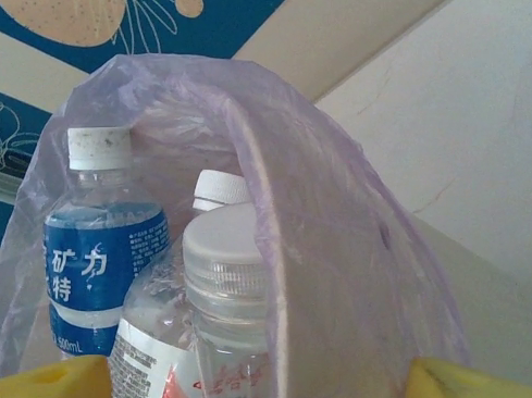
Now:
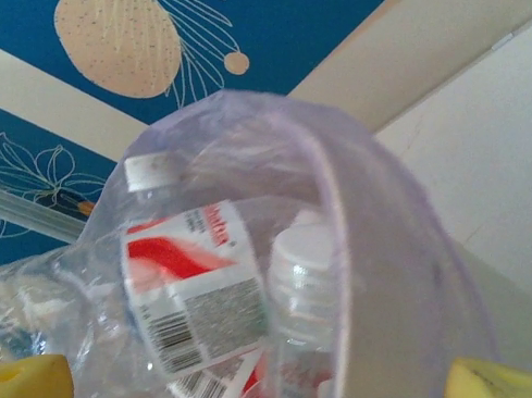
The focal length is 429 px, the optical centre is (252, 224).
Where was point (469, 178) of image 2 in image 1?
[441, 129]
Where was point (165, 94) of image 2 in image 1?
[112, 41]
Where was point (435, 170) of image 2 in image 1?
[406, 120]
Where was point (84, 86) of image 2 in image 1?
[17, 33]
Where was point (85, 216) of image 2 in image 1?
hidden
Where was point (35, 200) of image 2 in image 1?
out of view
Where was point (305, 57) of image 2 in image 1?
out of view
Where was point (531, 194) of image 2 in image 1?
[506, 145]
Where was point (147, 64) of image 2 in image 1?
[87, 6]
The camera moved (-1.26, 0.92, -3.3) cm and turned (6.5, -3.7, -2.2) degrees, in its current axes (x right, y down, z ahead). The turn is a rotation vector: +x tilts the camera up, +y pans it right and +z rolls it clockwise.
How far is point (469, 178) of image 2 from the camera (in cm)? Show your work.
Same point in image 1: (441, 129)
Lens distortion: small
With the camera's turn undone = (441, 129) rotated by (-6.5, 3.7, 2.2) degrees = (474, 185)
Parallax in y = 185 - 178 = 7 px, too small to triangulate
Estimated depth ~ 45.3 cm
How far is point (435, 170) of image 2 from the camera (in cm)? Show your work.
Same point in image 1: (406, 120)
Lens distortion: small
With the camera's turn undone = (406, 120) rotated by (-6.5, 3.7, 2.2) degrees = (438, 175)
Parallax in y = 175 - 170 = 5 px, too small to triangulate
Estimated depth ~ 49.7 cm
